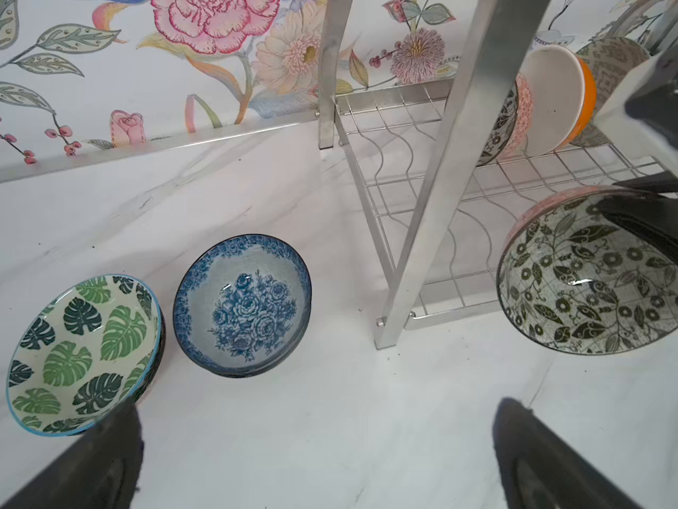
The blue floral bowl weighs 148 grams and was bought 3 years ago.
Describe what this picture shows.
A gripper holds a leaf-patterned bowl near a metal rack with more bowls in it, while other patterned bowls sit on a white marbled surface.
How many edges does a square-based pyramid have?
A square-based pyramid has eight edges.
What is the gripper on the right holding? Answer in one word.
Bowl
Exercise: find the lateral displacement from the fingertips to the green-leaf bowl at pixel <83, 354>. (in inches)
Probably 8 inches left.
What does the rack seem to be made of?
Shiny silver metal
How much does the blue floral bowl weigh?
The blue floral bowl weighs 148 grams.
